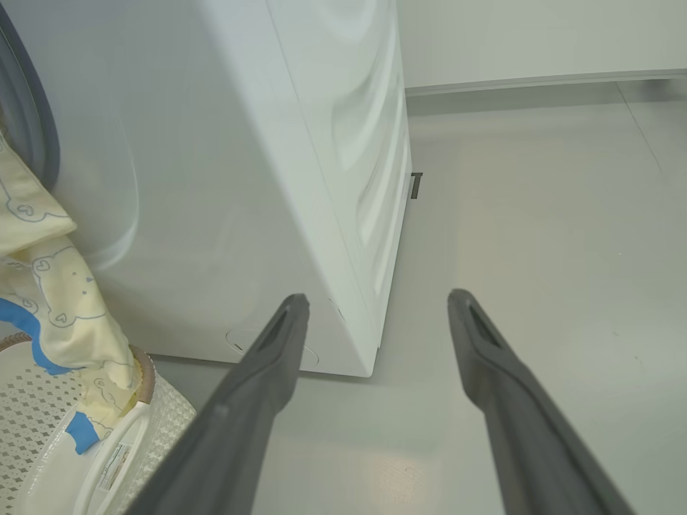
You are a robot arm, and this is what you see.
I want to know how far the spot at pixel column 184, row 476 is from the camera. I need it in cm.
Approx. 5.7 centimeters
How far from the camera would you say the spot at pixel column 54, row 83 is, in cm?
Approx. 21.4 centimeters
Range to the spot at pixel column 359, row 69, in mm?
Approx. 331 millimeters
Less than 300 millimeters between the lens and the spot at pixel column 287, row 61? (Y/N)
Y
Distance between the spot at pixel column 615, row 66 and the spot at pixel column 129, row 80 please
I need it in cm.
Approx. 80.8 centimeters
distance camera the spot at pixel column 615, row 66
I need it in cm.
Approx. 59.9 centimeters
